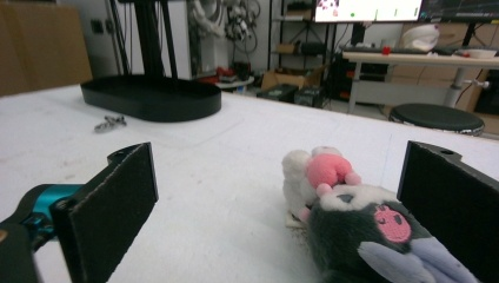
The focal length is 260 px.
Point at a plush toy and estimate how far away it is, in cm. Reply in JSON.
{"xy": [319, 169], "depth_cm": 16.5}
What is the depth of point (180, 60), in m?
2.465
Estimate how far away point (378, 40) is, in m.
2.641
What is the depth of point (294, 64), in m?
3.184
